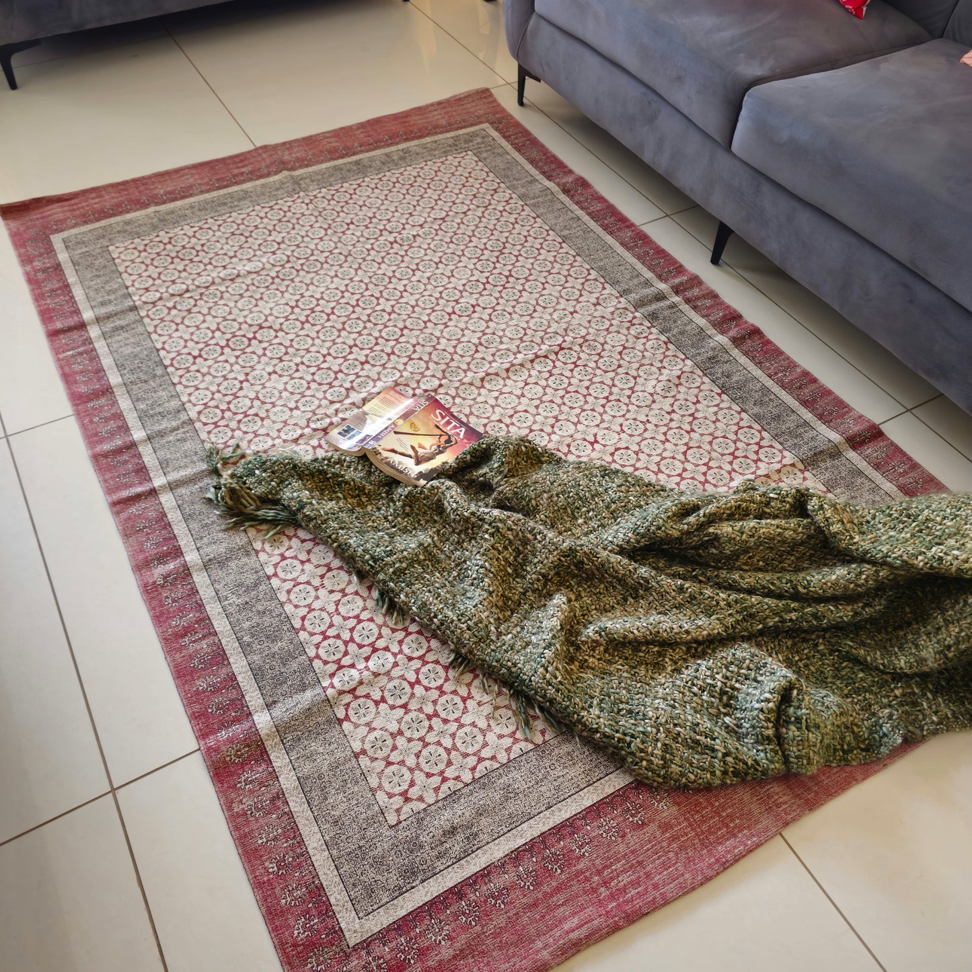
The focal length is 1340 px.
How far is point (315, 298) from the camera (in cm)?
234.9
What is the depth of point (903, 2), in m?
2.417
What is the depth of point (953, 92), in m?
2.130
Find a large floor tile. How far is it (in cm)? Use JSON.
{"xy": [101, 605], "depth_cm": 190.4}
